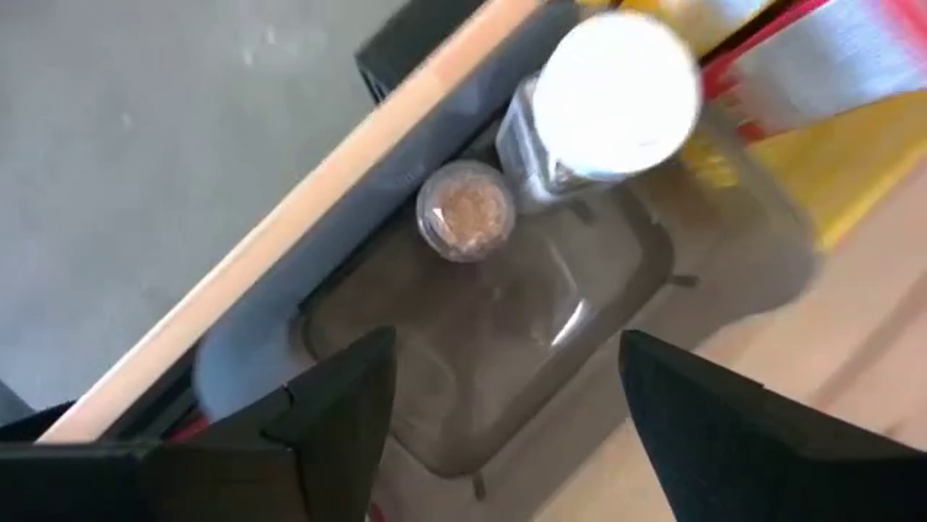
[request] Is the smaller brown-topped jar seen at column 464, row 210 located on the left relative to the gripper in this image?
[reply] yes
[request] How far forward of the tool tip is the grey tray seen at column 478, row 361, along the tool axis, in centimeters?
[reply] 11.3 cm
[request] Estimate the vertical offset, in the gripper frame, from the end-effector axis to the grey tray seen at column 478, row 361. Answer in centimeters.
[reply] down 7.4 cm
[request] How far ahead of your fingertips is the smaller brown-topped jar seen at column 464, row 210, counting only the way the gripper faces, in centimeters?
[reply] 7.6 cm
